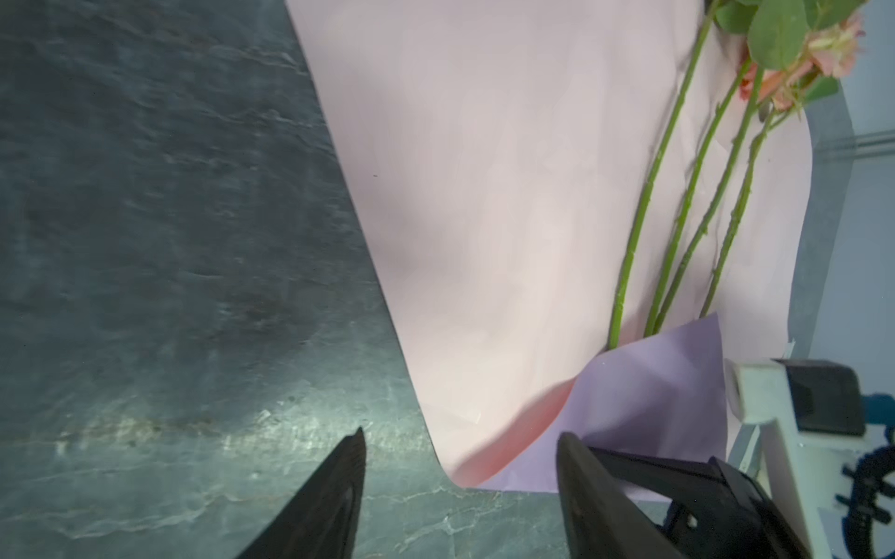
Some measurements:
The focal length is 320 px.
distance from fingertips to the green stems seen at (688,202)?
(A) 7 inches (B) 11 inches
(B)
